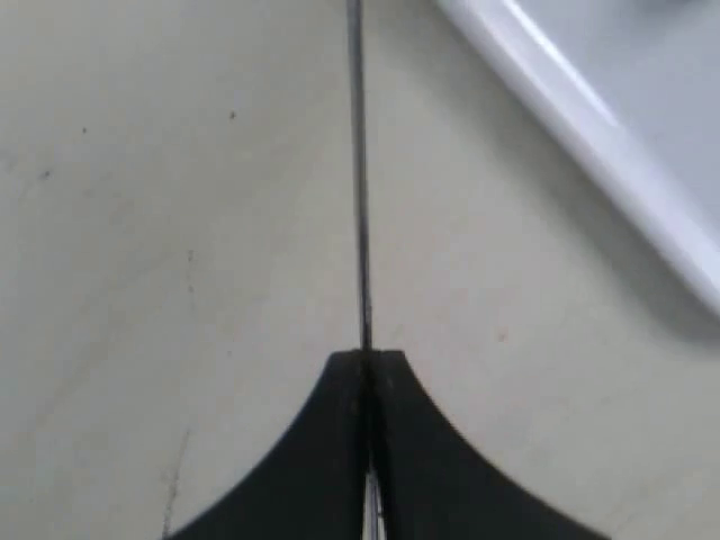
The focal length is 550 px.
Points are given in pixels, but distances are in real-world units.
Question: What distance separates point (333, 392) from point (564, 73)?
Answer: About 138 mm

Question: Tell me the distance between the camera and point (542, 197).
Answer: About 192 mm

Question: Which one is more in the foreground, point (476, 479) or point (570, 326)?
Answer: Point (476, 479)

Question: Please determine how far apart point (476, 479) and point (570, 326) are.
Answer: About 145 mm

Question: Is point (143, 351) or is point (333, 392) the farther one from the camera?
Answer: Point (143, 351)

Question: Give me the range from the camera to point (564, 73).
Answer: About 182 mm

Question: Less than 100 mm between the lens and point (638, 404)? (yes/no)
Answer: No

